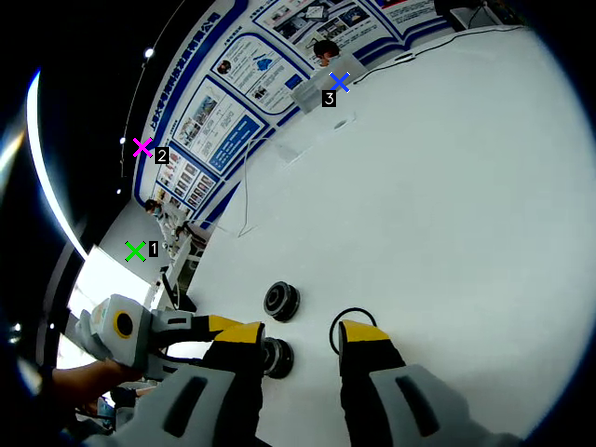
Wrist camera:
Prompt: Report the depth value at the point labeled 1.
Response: Somewhere near 3.06 m.

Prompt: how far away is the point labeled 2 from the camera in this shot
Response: Somewhere near 2.31 m.

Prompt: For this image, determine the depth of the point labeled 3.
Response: Roughly 0.82 m from the viewpoint.

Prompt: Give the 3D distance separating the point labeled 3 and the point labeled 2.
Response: Estimated: 3.33 m.

